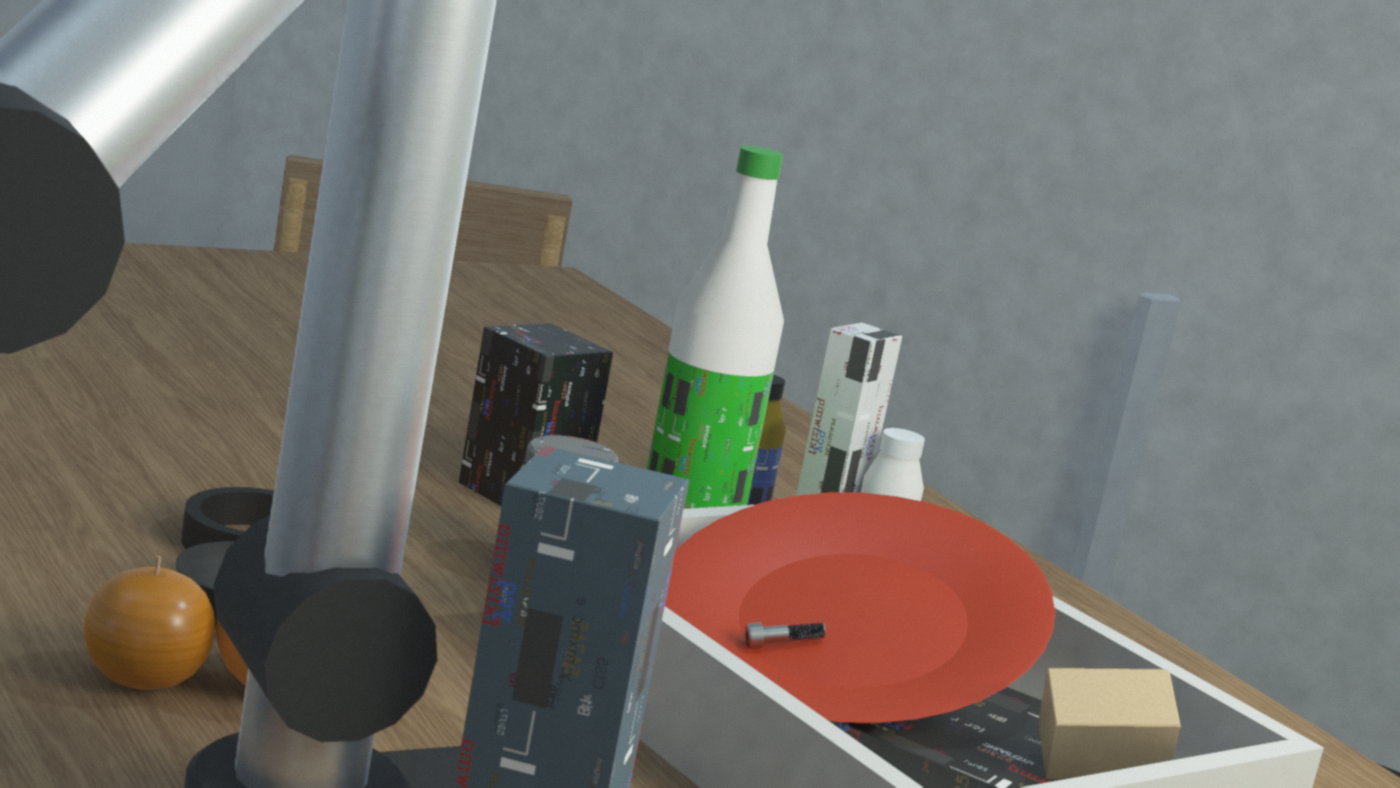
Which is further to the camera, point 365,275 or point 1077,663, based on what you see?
point 1077,663

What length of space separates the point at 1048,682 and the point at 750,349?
14.84 inches

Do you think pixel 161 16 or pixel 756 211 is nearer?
pixel 161 16

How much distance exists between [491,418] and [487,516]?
7.6 centimetres

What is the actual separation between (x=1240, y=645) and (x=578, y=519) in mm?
3280

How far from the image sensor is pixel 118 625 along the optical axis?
1.155 m

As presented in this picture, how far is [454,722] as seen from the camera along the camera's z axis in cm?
122.1

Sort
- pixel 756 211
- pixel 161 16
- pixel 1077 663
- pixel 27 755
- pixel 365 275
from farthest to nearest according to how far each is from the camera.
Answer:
1. pixel 756 211
2. pixel 1077 663
3. pixel 27 755
4. pixel 365 275
5. pixel 161 16

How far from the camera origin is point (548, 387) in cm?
155.0

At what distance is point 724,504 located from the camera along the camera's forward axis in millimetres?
1514

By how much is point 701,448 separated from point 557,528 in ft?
1.765

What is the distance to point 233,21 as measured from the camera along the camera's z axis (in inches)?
30.87

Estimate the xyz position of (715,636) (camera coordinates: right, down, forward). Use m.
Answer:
(0.009, 0.146, 1.295)

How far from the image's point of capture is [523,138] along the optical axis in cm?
480.7

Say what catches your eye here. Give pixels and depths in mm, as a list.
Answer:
- bolt (781,633): 1290 mm

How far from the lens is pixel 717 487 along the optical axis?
150.7cm

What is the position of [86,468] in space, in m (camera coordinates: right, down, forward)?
(-0.430, 0.052, 1.503)

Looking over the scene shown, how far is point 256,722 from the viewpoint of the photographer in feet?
3.346
